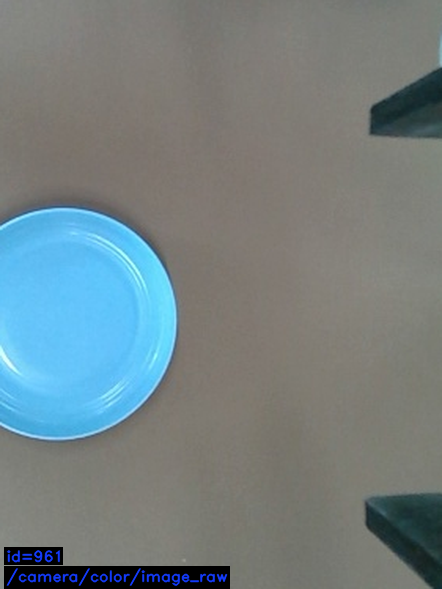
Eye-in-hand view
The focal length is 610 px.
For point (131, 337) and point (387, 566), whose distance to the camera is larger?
point (387, 566)
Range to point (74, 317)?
53.5 centimeters
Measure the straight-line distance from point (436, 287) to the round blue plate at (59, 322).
40.6 centimeters
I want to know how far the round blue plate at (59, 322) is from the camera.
53.0 centimeters
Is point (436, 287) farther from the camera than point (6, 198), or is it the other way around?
point (436, 287)
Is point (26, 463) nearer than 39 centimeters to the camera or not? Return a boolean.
false
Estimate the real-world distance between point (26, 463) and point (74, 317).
13.8 centimeters
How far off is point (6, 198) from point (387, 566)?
55.3 centimeters
